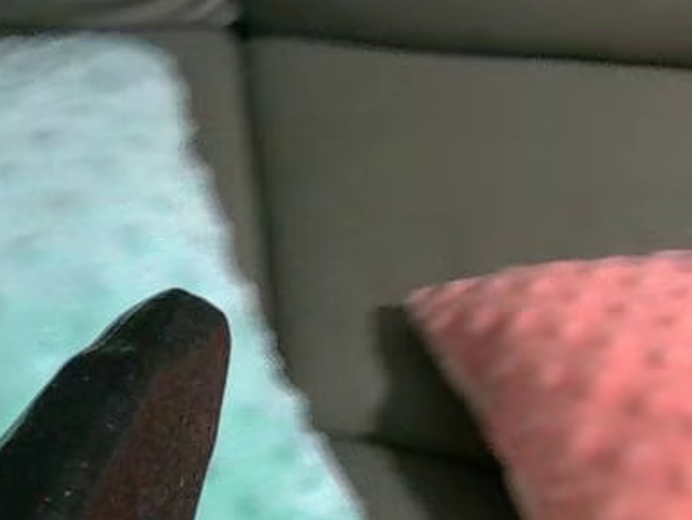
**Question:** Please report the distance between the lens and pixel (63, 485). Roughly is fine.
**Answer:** 6 cm

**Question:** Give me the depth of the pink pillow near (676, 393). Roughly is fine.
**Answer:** 26 cm

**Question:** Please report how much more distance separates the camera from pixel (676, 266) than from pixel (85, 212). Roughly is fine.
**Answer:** 9 cm

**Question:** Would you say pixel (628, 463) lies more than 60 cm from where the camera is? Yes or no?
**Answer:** no

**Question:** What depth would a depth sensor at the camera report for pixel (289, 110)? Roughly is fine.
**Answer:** 46 cm

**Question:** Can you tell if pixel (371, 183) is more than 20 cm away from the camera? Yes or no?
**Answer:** yes

